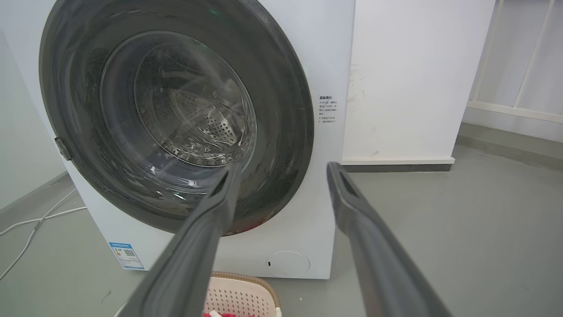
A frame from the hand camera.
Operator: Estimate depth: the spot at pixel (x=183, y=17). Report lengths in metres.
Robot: 0.304 metres
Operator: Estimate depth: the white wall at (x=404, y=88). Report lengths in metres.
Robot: 0.816 metres
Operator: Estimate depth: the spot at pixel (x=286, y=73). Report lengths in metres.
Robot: 0.300 metres
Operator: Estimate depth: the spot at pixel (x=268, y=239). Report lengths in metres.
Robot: 0.516 metres
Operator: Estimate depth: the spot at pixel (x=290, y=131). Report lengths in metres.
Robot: 0.342 metres
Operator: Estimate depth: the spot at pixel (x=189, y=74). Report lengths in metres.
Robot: 0.409 metres
